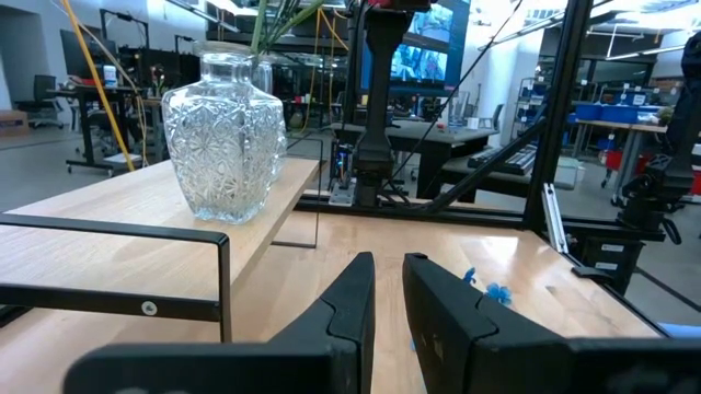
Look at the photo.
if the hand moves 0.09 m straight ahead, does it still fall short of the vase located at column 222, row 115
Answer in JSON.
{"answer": true}
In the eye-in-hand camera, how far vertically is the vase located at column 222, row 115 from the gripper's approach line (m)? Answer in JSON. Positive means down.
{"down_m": -0.027}
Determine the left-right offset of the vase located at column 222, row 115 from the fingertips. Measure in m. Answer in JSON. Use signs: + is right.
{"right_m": -0.101}
